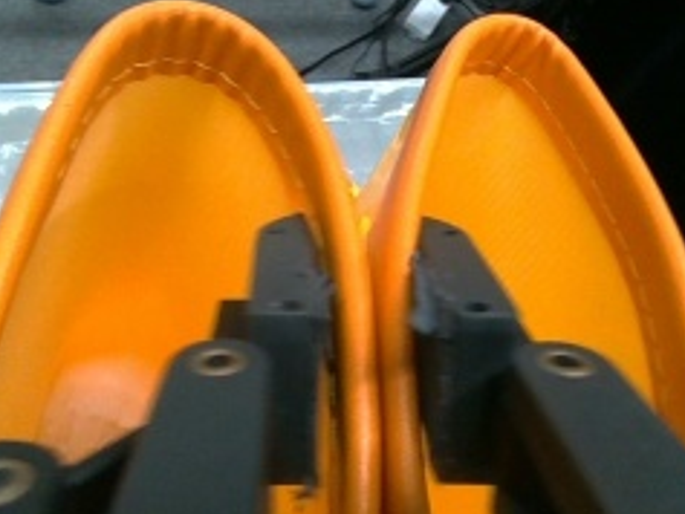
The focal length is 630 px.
The distance from the camera to the surface at 640,454 is 6.2 cm.
The Euclidean distance from the surface at 640,454 to the surface at 504,218 measures 13.6 cm.
Along the camera's viewing axis, the surface at 622,7 is 89.5 cm out.
The range from the camera to the surface at 472,350 is 8.2 cm.
When the surface at 487,451 and the surface at 504,218 are compared by camera distance, the farther is the surface at 504,218.
Relative to the camera, the surface at 585,319 sits at a depth of 19.3 cm.
